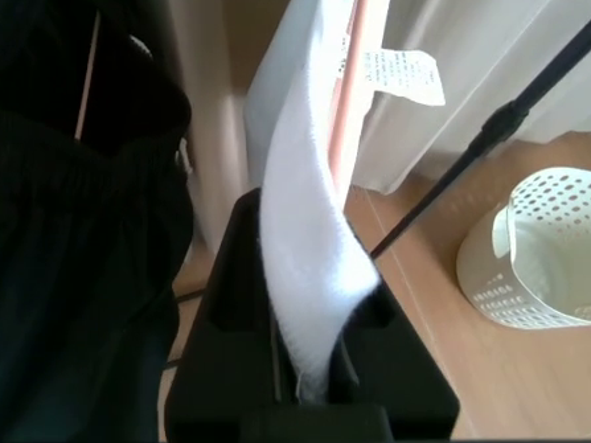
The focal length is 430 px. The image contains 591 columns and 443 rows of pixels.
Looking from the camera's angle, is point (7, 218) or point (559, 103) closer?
point (7, 218)

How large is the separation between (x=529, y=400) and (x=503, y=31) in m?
0.971

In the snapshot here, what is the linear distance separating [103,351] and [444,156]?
112.0 cm

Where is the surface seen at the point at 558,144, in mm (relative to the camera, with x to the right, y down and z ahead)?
(870, -256, 1512)

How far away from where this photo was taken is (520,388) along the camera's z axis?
3.970 ft

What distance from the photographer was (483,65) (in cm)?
77.7

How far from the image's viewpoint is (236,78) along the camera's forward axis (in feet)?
2.159

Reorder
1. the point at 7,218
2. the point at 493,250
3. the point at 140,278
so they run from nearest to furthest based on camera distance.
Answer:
the point at 7,218
the point at 140,278
the point at 493,250

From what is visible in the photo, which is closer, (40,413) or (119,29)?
(40,413)

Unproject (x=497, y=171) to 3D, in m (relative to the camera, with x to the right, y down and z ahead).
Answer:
(0.649, -0.163, 1.454)

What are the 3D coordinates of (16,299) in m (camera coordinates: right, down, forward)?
(-0.132, 0.037, 0.191)

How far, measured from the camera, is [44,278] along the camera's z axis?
205 millimetres

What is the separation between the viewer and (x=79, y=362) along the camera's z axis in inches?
8.66

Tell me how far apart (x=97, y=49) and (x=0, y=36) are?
84mm

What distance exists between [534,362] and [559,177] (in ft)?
1.672

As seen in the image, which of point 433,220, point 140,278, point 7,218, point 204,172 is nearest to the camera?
point 7,218

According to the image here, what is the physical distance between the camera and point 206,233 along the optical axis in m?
1.087

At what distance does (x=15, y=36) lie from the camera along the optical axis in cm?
24.4

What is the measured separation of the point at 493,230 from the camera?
1.053m

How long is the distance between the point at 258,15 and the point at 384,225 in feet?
2.946

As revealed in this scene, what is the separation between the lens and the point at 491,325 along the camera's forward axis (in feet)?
4.159

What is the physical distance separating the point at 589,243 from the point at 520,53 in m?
0.687

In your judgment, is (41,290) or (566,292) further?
(566,292)
